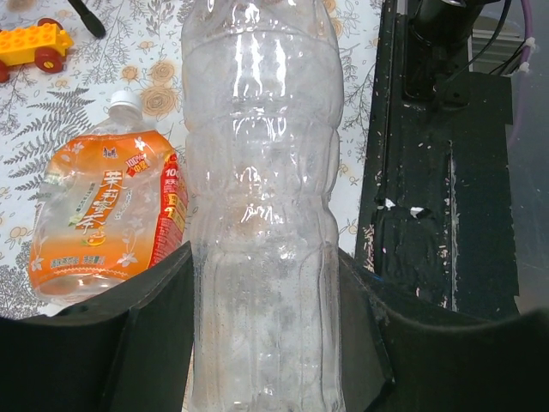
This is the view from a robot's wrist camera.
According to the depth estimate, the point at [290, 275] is 4.0 inches from the camera.
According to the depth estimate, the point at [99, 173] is 11.7 inches from the camera.
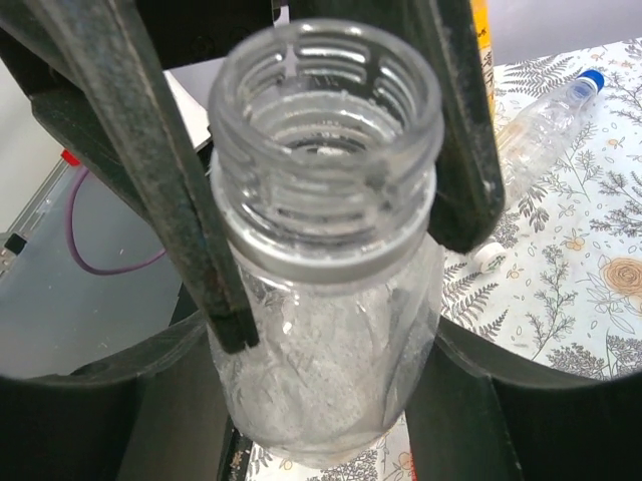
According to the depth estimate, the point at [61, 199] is 29.5 inches from the camera.
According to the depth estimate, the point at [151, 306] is 19.9 inches from the camera.
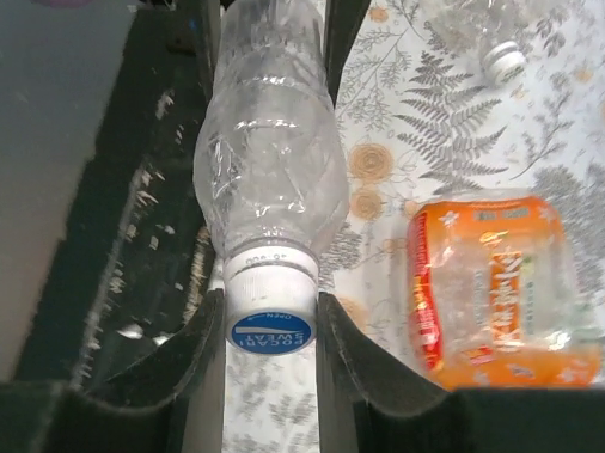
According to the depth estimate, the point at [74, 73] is 18.5 inches from the camera.
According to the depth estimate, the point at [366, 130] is 17.3 inches from the camera.
